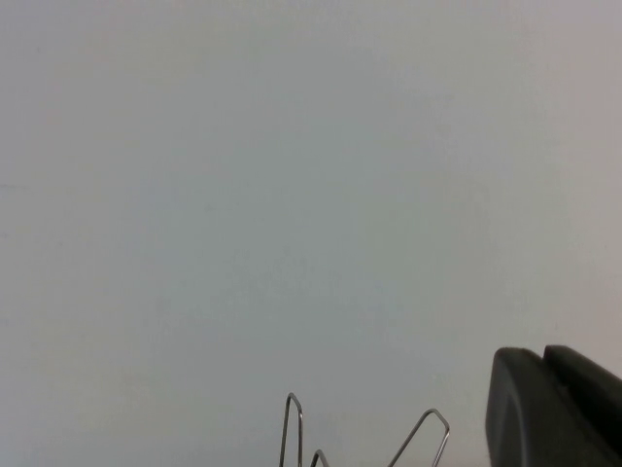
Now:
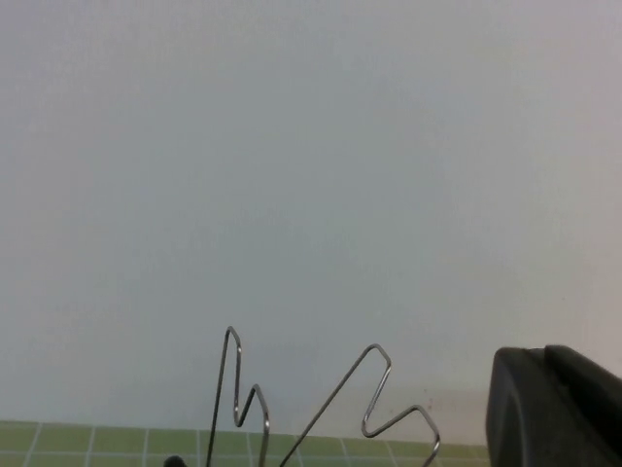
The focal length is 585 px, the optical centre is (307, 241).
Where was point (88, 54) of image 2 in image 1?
[160, 151]
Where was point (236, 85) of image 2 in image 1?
[290, 169]
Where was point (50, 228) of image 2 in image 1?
[125, 306]
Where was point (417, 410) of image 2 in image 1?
out of view
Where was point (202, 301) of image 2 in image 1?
[263, 370]
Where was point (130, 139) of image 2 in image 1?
[196, 223]
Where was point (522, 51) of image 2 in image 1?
[556, 122]
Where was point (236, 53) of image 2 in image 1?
[289, 141]
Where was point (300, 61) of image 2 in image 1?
[347, 145]
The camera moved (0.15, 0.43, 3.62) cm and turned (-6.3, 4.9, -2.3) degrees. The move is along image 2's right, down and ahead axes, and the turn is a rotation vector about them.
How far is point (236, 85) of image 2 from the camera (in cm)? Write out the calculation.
Same point in image 1: (290, 169)
Lens distortion: small
Corrected for the turn = (290, 169) rotated by (6.3, -4.9, 2.3) degrees = (243, 100)
Disparity in y = 100 - 85 = 15 px
Pixels from centre = 100 - 241 = -141 px
Depth = (focal length × move down - pixels from centre × move ahead) / disparity = (585 × 0.43 - (-141) × 3.62) / 15 = (251.55 - (-510.42)) / 15 = 761.97 / 15 = 50.8 cm
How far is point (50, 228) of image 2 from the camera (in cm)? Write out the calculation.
Same point in image 1: (125, 306)
Lens distortion: small
Corrected for the turn = (125, 306) rotated by (6.3, -4.9, 2.3) degrees = (68, 234)
Disparity in x = 68 - 50 = 18 px
Pixels from centre = 68 - 307 = -239 px
Depth = (focal length × move right - pixels from centre × move ahead) / disparity = (585 × 0.15 - (-239) × 3.62) / 18 = (87.75 - (-865.18)) / 18 = 952.93 / 18 = 52.9 cm
